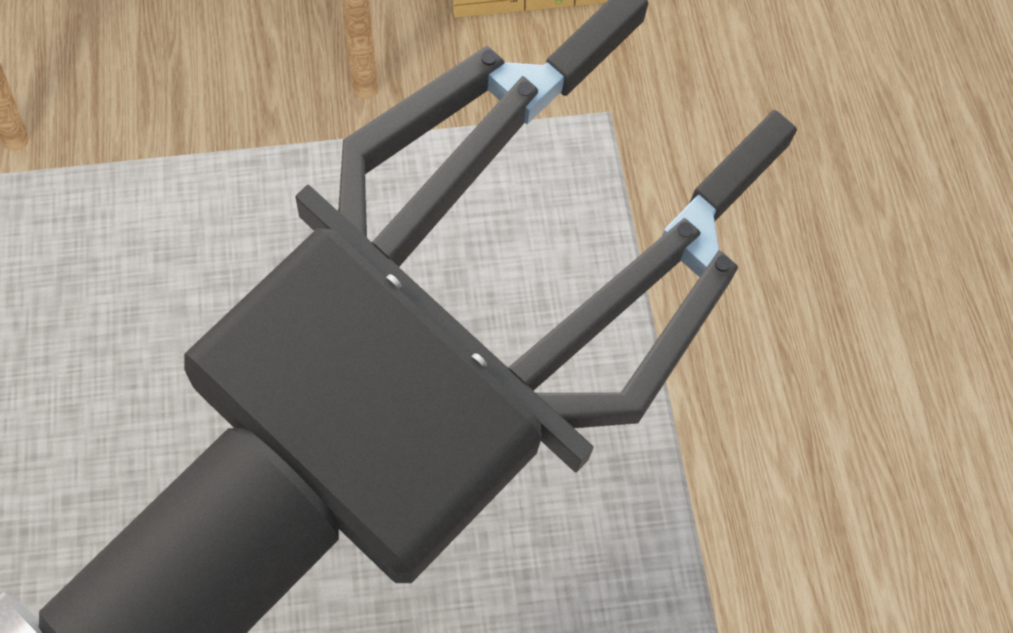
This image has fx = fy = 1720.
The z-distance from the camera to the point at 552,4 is 6 ft.
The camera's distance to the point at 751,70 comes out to 6 ft.
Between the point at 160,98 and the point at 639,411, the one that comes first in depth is the point at 639,411.
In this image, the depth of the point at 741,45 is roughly 6 ft.
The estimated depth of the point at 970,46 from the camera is 6 ft.
